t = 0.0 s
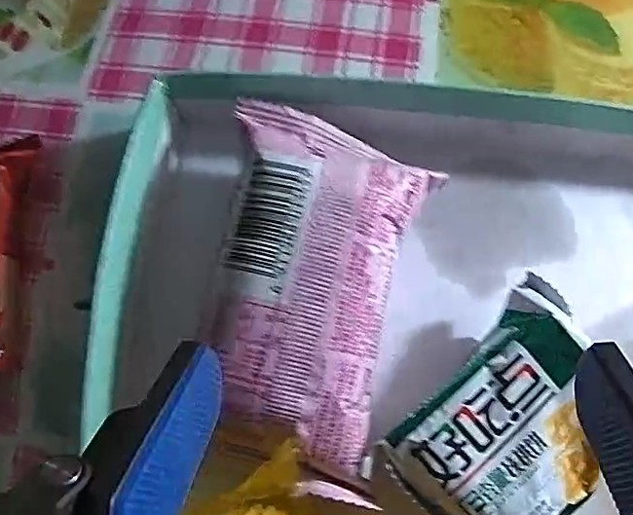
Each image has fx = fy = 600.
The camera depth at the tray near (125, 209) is 16.9 cm.
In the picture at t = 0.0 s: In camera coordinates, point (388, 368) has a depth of 18.0 cm.
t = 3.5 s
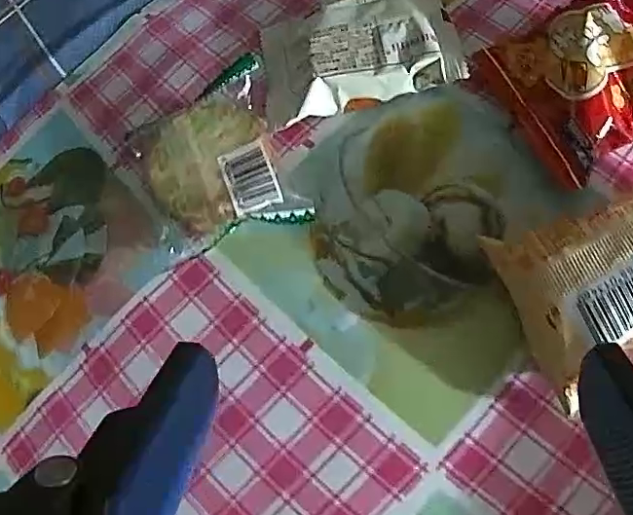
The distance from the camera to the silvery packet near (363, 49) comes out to 23.6 cm.
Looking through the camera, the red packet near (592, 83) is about 19.4 cm away.
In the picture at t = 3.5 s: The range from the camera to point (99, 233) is 24.8 cm.
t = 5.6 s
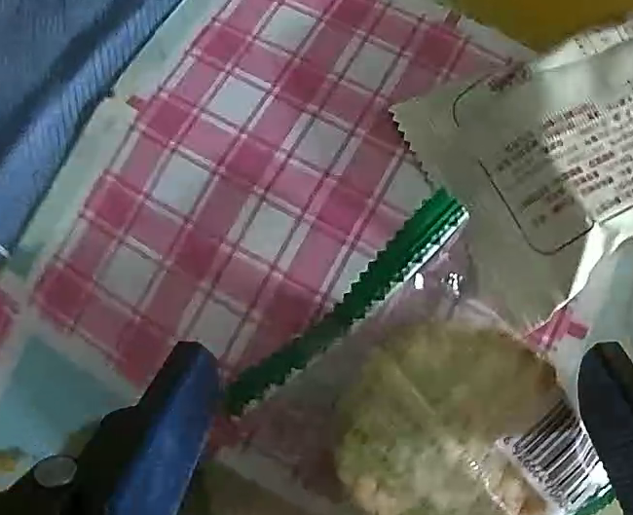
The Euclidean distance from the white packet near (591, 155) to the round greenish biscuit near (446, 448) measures 7.4 cm.
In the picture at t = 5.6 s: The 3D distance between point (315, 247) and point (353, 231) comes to 1.0 cm.
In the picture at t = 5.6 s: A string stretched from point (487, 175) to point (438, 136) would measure 1.7 cm.
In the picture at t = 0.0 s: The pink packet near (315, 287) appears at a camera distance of 15.1 cm.
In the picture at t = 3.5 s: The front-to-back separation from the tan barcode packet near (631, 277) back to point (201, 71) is 10.9 cm.
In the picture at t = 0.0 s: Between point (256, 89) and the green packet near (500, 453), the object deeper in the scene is point (256, 89).
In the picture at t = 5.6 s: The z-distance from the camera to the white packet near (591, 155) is 12.6 cm.
